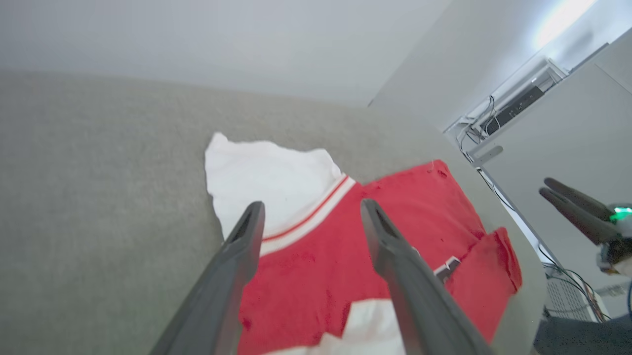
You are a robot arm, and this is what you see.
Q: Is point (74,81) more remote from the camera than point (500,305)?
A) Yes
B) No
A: B
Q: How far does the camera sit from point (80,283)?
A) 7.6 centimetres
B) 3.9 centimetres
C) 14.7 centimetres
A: C
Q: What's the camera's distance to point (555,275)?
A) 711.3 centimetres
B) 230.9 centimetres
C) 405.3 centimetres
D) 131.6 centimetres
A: D
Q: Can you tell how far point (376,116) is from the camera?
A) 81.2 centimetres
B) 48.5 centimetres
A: B
